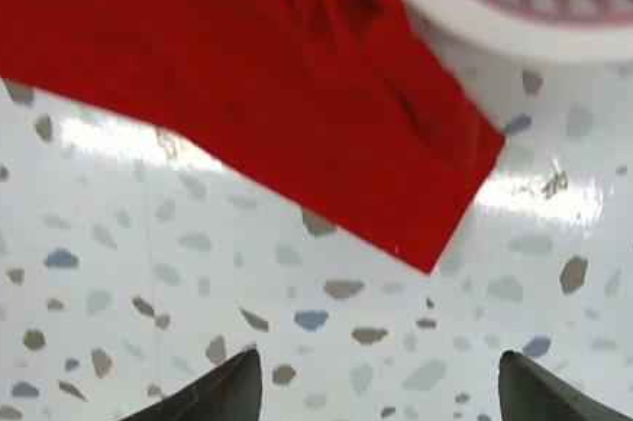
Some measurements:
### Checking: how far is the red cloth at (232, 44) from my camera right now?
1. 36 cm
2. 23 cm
2

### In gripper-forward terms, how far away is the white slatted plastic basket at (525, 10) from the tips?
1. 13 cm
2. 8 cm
2

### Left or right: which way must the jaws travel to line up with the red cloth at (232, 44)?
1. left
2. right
1

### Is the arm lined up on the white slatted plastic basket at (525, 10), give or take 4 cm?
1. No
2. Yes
1

